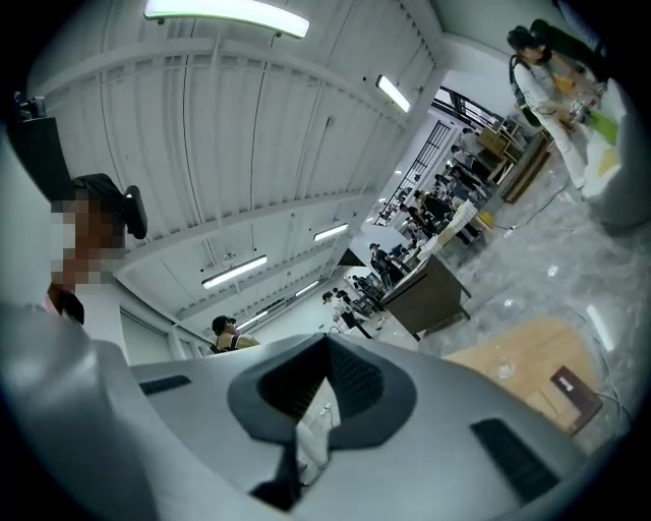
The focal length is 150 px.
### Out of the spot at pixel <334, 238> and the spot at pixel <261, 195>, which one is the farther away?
the spot at pixel <334, 238>

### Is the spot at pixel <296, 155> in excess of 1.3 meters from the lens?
yes

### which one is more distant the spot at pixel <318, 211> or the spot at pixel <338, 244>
the spot at pixel <338, 244>

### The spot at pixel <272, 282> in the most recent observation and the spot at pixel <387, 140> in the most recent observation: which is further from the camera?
the spot at pixel <272, 282> in the most recent observation

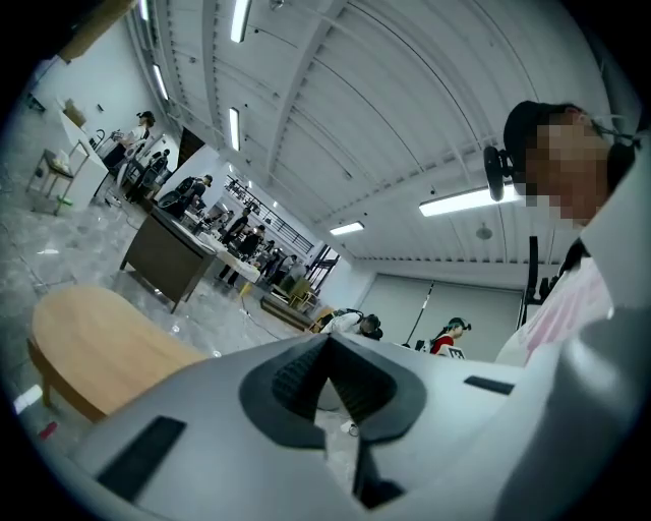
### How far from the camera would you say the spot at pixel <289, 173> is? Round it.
2.9 meters

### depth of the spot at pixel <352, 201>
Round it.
2.6 meters

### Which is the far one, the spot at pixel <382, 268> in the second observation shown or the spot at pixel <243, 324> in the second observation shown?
the spot at pixel <382, 268> in the second observation shown

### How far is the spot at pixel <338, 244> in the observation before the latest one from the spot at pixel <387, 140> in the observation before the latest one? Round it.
3.0 meters

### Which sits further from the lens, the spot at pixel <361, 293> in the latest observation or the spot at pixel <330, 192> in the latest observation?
the spot at pixel <361, 293> in the latest observation

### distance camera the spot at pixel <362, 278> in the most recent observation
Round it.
3.9 meters

